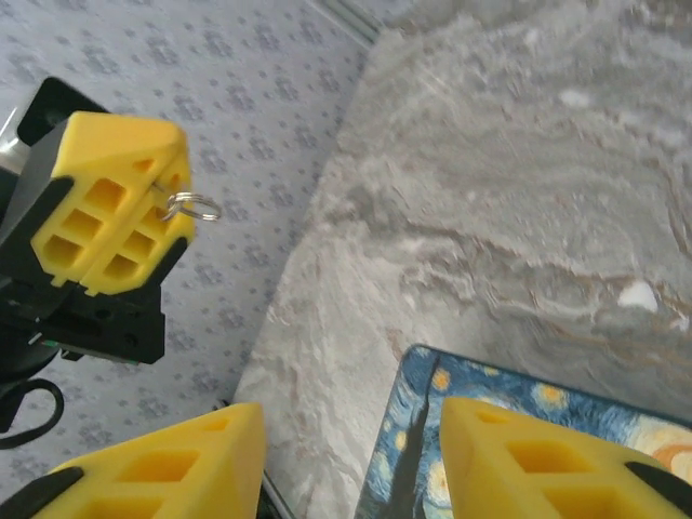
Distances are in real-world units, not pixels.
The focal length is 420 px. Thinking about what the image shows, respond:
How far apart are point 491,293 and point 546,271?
4.8cm

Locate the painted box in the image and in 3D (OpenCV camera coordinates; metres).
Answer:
[410,443], at (0.038, 0.112, 0.254)

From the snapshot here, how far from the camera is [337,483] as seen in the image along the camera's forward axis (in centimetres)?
40.3

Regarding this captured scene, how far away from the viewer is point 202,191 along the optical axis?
0.681 m

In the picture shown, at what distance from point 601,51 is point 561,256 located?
17.7 centimetres

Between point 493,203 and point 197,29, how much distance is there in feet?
1.807

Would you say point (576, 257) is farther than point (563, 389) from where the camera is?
Yes

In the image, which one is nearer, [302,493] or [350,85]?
[302,493]

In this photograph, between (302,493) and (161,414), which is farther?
(161,414)

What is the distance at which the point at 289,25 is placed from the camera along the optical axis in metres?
0.724

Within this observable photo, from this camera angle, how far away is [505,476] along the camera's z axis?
0.200 feet

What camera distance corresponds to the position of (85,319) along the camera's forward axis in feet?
0.417

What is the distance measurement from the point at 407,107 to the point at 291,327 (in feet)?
1.116

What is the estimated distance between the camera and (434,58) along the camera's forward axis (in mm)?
549

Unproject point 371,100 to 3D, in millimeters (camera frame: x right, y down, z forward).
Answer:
(36, -249, 659)

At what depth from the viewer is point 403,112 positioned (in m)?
0.561

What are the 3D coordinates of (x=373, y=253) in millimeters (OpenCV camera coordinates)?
(30, -6, 498)

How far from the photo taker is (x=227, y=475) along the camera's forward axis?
7.1cm
